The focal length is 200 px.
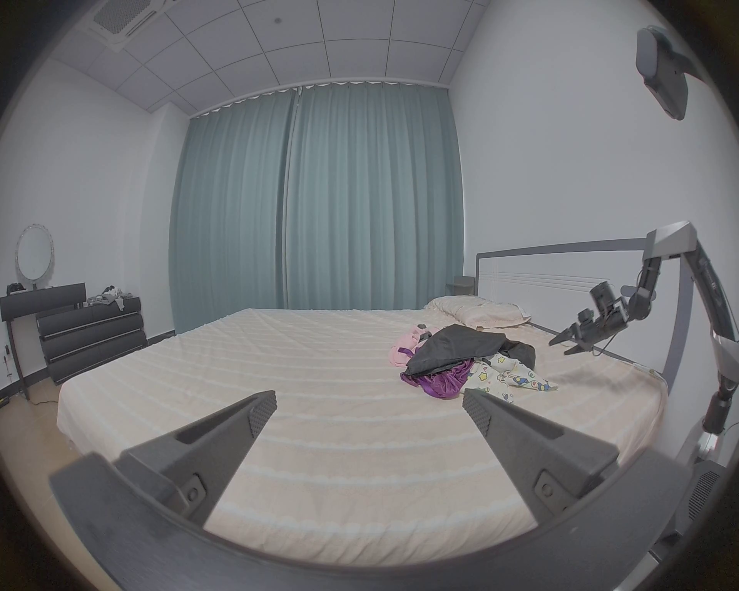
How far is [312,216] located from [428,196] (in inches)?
44.31

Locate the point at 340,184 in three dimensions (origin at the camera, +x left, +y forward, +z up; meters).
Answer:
(0.270, 1.705, 1.040)

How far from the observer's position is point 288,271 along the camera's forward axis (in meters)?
1.784

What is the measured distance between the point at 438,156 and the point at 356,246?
126.9 cm

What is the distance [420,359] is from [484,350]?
0.196m

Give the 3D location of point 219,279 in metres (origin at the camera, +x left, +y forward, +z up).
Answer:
(1.528, 1.755, 0.166)

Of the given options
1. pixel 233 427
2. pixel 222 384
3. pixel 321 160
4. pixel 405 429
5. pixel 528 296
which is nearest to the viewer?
pixel 233 427

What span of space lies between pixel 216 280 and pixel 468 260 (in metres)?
2.519

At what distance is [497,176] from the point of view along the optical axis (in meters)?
1.170

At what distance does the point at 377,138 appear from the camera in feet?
5.449

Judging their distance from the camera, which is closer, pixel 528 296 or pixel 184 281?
pixel 528 296

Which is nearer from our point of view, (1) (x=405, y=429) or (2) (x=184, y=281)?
(1) (x=405, y=429)

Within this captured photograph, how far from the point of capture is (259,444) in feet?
0.930

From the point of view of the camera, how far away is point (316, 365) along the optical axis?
62.6 centimetres

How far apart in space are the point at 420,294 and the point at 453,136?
1736mm

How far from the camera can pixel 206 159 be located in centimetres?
160.9

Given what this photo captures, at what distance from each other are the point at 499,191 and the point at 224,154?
2.693 m

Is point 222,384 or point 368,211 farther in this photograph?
point 368,211

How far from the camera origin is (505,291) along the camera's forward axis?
46.28 inches

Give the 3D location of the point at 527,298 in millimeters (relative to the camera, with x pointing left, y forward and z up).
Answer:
(-916, 965, -13)

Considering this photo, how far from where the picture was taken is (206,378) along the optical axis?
47.1 centimetres

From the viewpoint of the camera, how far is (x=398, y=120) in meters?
1.638

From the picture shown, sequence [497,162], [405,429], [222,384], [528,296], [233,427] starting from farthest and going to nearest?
1. [497,162]
2. [528,296]
3. [222,384]
4. [405,429]
5. [233,427]
